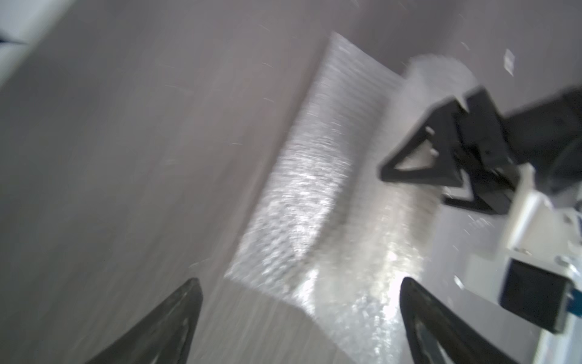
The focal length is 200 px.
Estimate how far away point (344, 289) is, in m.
0.237
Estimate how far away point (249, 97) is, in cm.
25.6
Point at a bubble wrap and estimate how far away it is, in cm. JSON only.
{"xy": [336, 238], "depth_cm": 24.3}
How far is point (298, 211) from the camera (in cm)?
24.3
